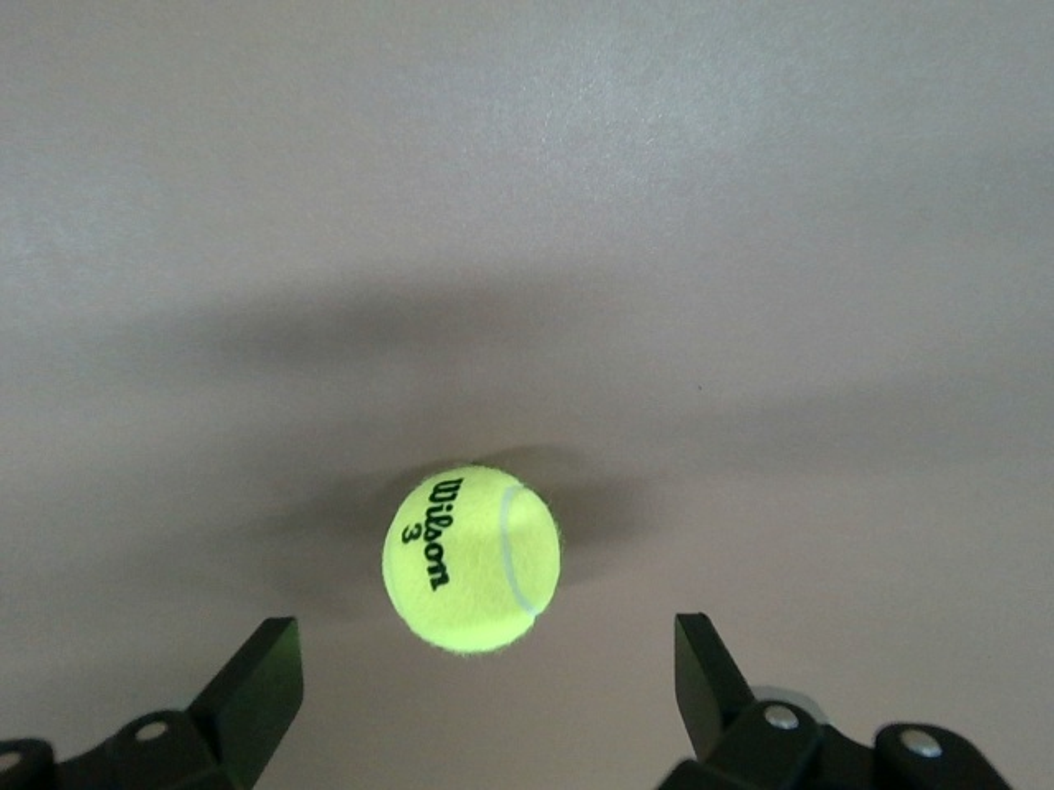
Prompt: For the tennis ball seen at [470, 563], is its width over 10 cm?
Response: nope

